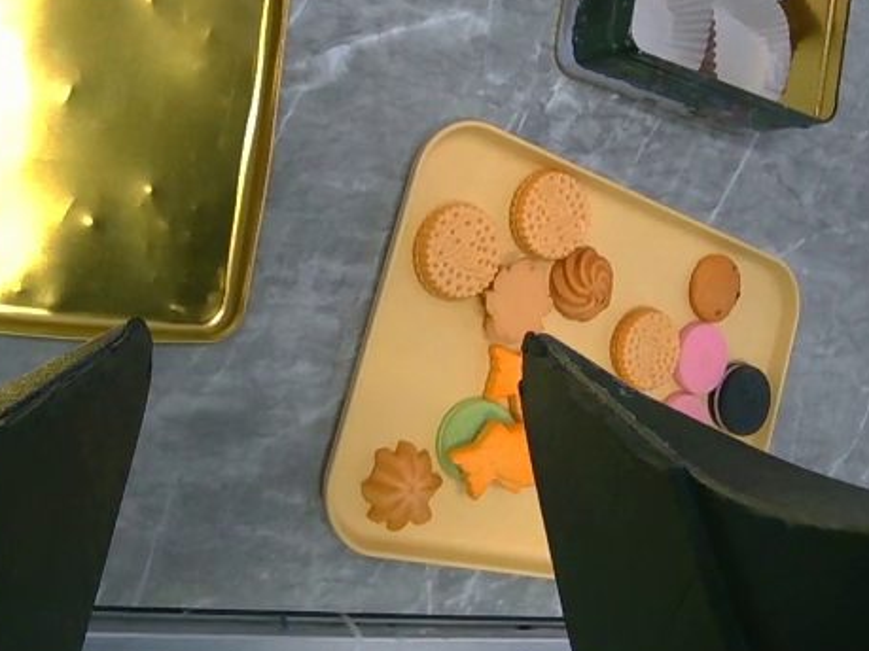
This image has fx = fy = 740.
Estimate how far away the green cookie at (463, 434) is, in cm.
38.4
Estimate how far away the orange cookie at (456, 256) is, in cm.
37.0
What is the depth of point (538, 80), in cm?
40.5
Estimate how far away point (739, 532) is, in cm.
6.4
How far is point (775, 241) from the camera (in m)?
0.498
